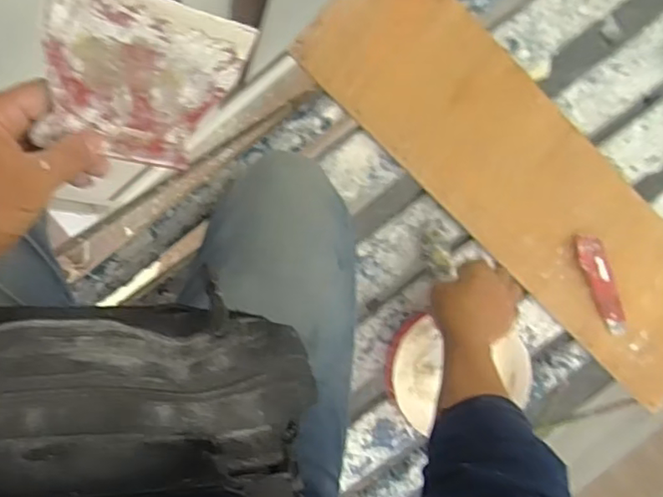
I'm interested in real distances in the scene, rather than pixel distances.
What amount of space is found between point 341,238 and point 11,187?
371mm

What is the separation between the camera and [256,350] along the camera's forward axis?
0.865 feet

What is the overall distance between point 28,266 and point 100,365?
0.237m

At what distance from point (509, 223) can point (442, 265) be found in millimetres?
116

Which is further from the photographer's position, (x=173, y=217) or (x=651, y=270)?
(x=651, y=270)

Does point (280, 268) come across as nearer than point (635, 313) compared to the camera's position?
Yes

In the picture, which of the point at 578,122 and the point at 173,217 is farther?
the point at 578,122

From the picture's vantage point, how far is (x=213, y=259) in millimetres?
602

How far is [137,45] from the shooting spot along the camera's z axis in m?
0.355

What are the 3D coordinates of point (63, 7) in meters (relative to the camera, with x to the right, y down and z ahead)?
(-0.147, -0.131, 0.322)

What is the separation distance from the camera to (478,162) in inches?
32.00

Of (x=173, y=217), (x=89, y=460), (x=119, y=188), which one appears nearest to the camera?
(x=89, y=460)

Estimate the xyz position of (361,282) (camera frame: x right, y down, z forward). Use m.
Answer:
(0.036, 0.046, 0.801)

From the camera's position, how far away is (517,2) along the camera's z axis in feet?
2.682

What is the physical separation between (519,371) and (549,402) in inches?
46.09

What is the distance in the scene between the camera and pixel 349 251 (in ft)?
2.130

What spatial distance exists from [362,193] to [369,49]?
17.4cm

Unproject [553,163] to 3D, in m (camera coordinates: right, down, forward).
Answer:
(0.277, -0.105, 0.828)

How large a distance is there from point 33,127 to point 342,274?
33.4 centimetres

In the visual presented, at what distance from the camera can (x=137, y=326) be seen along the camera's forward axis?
276mm

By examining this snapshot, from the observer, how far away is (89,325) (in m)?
0.266

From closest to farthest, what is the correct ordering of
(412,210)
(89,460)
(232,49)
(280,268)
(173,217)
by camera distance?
(89,460)
(232,49)
(280,268)
(173,217)
(412,210)

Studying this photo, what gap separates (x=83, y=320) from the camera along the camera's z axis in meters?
0.268
